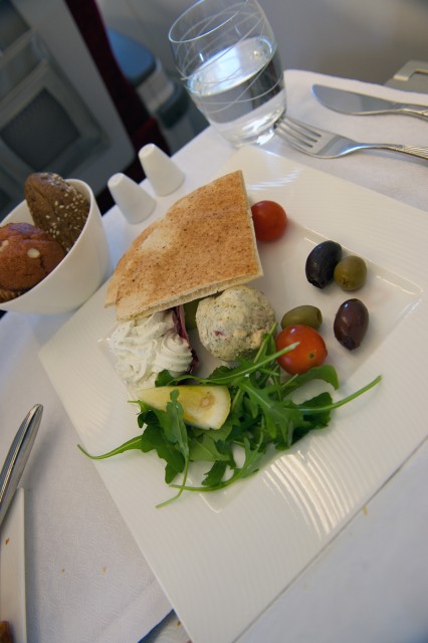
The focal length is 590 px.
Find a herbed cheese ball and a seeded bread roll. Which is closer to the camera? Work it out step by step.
Herbed cheese ball: pixel (234, 323), depth ≈ 32.2 cm
Seeded bread roll: pixel (56, 207), depth ≈ 39.3 cm
Compare the depths: 32.2 < 39.3
Closer: herbed cheese ball
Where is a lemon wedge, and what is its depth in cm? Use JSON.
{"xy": [193, 403], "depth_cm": 32.0}
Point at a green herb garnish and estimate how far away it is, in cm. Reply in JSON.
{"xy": [242, 426], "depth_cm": 30.9}
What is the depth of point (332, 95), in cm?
42.4
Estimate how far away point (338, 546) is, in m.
0.275
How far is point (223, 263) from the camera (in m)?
0.345
